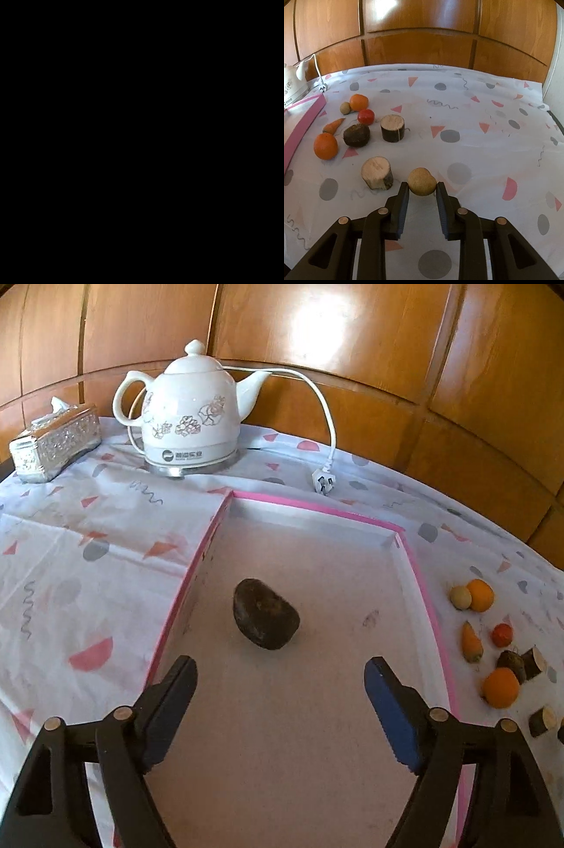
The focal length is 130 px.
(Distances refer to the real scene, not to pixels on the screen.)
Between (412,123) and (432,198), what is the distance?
0.420 ft

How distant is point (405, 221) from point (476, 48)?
0.508 metres

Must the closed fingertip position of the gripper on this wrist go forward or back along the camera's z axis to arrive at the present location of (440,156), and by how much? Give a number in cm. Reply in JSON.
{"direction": "forward", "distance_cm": 4.5}

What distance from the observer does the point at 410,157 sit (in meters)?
0.168

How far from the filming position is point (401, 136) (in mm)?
189

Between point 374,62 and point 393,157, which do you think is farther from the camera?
point 374,62

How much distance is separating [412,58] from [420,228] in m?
0.476

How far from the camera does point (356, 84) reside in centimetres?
30.4

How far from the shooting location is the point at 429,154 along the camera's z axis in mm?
172

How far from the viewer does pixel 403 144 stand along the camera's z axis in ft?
0.605

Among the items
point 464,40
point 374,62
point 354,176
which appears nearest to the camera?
point 354,176

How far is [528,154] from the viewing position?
175mm

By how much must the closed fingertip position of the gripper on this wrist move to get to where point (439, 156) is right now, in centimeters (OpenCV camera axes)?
(2.1, -2.5, 4.5)

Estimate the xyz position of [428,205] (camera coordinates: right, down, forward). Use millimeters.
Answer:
(5, 67, 123)

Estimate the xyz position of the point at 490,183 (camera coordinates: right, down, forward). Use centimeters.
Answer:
(8.2, 5.2, 14.1)

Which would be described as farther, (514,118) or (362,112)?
(514,118)

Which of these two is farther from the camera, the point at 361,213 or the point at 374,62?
the point at 374,62

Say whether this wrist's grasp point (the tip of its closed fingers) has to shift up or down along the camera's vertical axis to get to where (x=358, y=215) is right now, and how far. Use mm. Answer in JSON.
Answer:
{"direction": "down", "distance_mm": 30}

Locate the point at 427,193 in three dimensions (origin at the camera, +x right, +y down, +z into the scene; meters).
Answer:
(0.003, 0.046, 0.108)

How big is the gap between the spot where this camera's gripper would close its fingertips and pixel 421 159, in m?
0.045

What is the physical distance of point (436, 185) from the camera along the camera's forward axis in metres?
0.113

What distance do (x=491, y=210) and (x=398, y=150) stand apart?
0.137 m

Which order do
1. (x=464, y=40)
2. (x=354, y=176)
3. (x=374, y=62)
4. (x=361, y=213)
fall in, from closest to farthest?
(x=361, y=213)
(x=354, y=176)
(x=464, y=40)
(x=374, y=62)

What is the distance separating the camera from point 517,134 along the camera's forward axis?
0.212 m

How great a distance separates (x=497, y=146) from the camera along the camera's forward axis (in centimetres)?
18.6

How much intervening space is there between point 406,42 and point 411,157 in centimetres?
40.6

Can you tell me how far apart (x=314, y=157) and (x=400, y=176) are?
0.481 ft
